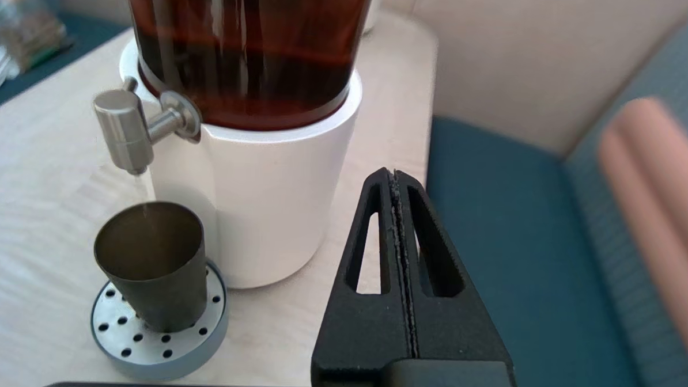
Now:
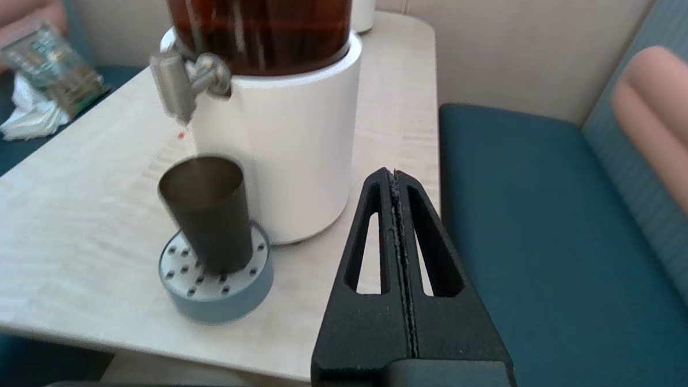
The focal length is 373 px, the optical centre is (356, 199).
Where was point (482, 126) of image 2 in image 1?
[468, 146]
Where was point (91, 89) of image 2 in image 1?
[50, 42]
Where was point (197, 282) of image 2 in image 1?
[135, 340]
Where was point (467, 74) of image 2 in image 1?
[461, 89]
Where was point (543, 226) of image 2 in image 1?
[513, 263]
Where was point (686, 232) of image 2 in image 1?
[648, 291]
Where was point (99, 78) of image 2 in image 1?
[61, 30]
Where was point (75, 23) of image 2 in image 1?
out of view
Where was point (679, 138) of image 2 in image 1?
[657, 197]
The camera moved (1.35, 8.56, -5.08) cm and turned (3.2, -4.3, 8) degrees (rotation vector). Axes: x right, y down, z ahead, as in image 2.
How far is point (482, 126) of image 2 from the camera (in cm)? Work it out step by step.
Same point in image 1: (468, 146)
Lens distortion: small
Without the rotation = (468, 146) rotated by (-3.2, 4.3, -8) degrees = (491, 149)
Parallax in y = 149 − 126 = 23 px
Pixels from centre = 149 − 199 = -50 px
Depth = (focal length × move down − pixels from centre × move ahead) / parallax = (373 × 8.56 − (-50) × (-5.08)) / 23 = (3192.88 − 254) / 23 = 2938.88 / 23 = 127.8 cm
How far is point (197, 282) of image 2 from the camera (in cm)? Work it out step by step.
Same point in image 1: (135, 340)
Lens distortion: small
Without the rotation = (135, 340) rotated by (-3.2, 4.3, -8) degrees = (189, 386)
Parallax in y = 386 − 282 = 104 px
Pixels from centre = 386 − 199 = 187 px
Depth = (focal length × move down − pixels from centre × move ahead) / parallax = (373 × 8.56 − 187 × (-5.08)) / 104 = (3192.88 − (-949.96)) / 104 = 4142.84 / 104 = 39.8 cm
